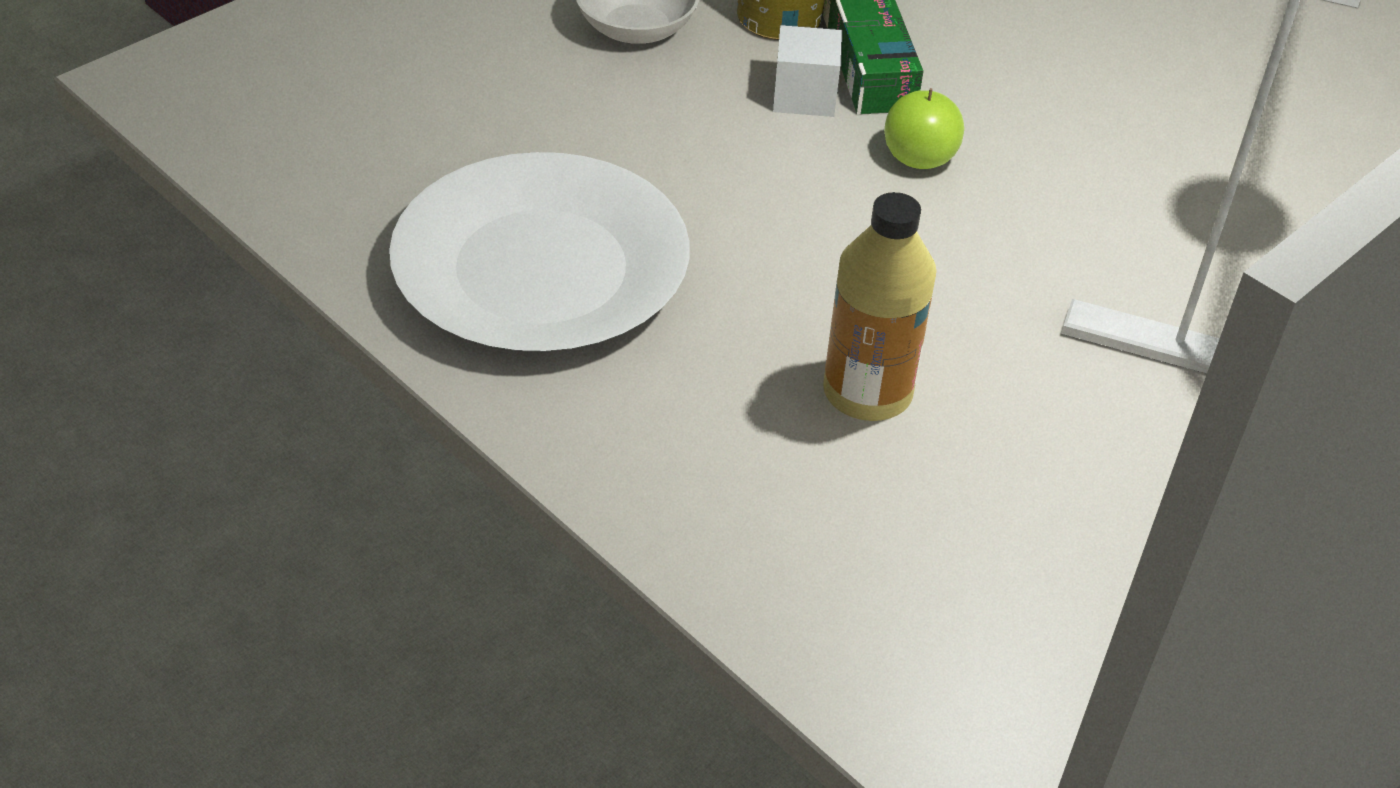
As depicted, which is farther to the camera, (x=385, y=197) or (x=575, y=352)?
(x=385, y=197)

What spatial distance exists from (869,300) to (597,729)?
3.385 ft

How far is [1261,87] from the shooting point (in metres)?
1.058

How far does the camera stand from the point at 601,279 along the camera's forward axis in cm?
124.7

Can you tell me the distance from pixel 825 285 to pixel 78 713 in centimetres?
116.8

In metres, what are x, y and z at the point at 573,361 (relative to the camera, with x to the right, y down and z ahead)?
(-0.088, -0.022, 1.194)

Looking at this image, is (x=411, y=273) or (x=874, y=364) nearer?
(x=874, y=364)

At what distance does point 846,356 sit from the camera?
3.721 feet

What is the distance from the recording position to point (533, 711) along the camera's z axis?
6.580ft

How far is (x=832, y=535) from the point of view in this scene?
1.096 metres

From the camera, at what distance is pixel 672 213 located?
4.178 ft

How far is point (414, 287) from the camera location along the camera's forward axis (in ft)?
3.975

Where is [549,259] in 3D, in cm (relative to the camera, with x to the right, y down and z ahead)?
(-11.0, -9.8, 126.0)

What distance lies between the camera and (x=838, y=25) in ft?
4.729

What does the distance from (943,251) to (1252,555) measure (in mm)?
590

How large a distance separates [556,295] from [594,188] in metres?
0.112
